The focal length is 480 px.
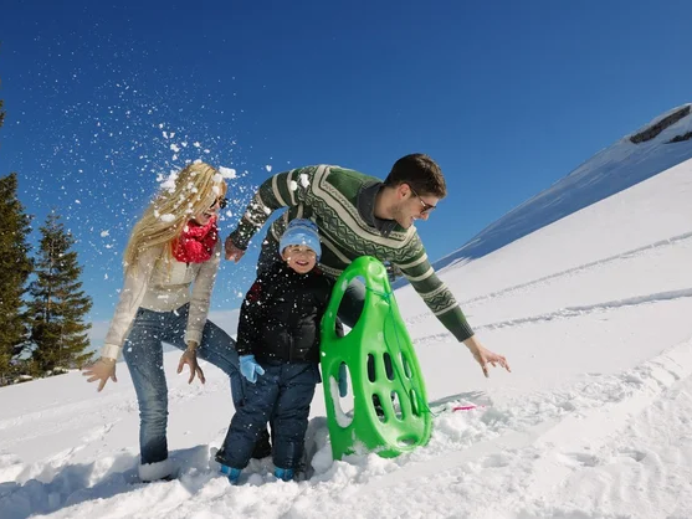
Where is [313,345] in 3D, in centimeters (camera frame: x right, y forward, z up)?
(-17, 256, -46)

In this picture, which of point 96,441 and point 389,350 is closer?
point 389,350

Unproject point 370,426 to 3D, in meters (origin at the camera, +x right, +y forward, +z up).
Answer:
(0.11, 2.21, -0.77)

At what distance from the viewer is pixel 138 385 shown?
2.64 metres

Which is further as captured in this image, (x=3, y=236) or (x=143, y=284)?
(x=3, y=236)

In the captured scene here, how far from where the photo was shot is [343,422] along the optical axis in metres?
2.38

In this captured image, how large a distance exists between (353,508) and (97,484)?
5.78ft

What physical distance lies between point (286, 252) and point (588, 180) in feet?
110

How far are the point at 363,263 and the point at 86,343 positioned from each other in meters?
21.9

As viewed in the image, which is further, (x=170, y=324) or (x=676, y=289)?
(x=676, y=289)

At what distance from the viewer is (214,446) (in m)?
2.86

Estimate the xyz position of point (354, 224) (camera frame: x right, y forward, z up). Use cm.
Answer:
(5, 272, 20)

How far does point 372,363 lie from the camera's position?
8.73 ft

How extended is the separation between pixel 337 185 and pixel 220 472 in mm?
1675

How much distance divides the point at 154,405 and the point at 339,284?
1229 mm

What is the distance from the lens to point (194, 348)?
8.62 ft

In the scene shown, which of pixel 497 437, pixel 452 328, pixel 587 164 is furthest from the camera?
pixel 587 164

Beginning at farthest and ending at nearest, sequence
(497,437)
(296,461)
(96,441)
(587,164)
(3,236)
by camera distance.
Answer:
(587,164), (3,236), (96,441), (296,461), (497,437)

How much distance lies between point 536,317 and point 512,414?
4.38 meters

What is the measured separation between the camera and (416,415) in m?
2.45

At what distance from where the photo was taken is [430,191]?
8.46ft

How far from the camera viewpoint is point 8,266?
48.4 feet

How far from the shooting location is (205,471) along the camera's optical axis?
259 centimetres
